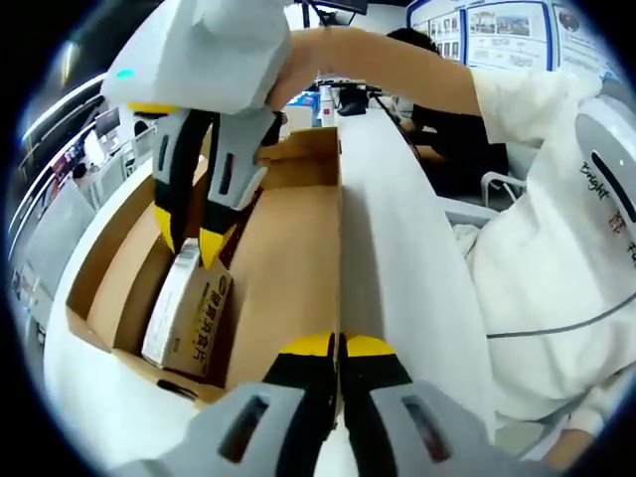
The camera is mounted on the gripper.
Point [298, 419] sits 1.7 inches from the camera.
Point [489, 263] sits 8.2 inches from the camera.
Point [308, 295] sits 7.8 inches from the camera.
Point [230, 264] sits 9.0 inches from the camera.
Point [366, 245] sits 9.4 inches from the camera.
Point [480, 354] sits 5.5 inches from the camera.
